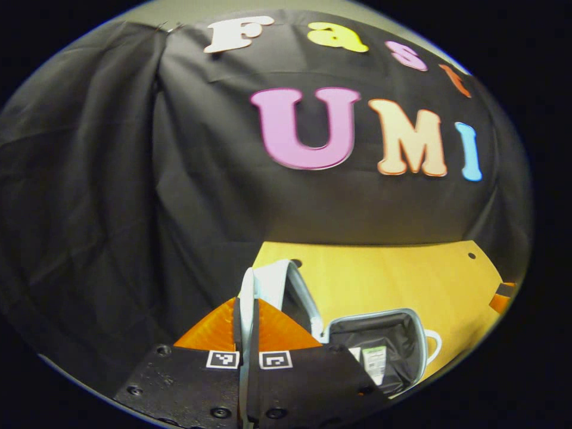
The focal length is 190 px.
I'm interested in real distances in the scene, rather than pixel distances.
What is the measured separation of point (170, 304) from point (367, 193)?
2.976 ft

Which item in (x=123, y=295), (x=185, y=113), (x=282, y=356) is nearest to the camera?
(x=282, y=356)

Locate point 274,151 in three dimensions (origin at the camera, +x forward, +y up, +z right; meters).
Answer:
(0.587, 0.231, -0.029)

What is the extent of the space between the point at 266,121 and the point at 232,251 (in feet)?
1.942

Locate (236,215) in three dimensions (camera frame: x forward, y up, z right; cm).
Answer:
(71.7, -0.4, -19.1)

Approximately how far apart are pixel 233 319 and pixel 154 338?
0.741 meters

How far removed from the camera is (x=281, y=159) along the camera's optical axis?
23.57 inches

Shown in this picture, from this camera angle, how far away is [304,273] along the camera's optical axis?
0.584 m

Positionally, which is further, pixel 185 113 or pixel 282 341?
pixel 185 113

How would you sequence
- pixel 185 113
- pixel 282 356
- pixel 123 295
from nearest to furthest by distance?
pixel 282 356 → pixel 123 295 → pixel 185 113

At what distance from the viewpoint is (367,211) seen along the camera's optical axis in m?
0.655

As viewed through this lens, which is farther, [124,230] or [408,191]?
[408,191]

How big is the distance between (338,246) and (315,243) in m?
0.093

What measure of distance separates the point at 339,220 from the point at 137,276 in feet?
2.460

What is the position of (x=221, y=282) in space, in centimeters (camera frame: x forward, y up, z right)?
(82.9, -37.8, -30.1)

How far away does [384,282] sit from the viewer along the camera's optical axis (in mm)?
519

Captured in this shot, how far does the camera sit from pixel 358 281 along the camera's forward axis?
53.4 centimetres

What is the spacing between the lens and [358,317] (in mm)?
342

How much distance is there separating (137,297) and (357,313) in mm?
687

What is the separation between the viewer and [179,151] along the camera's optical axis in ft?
1.923

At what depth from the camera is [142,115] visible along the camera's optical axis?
426mm

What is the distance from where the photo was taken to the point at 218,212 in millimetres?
711

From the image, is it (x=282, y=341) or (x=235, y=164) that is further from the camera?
(x=235, y=164)
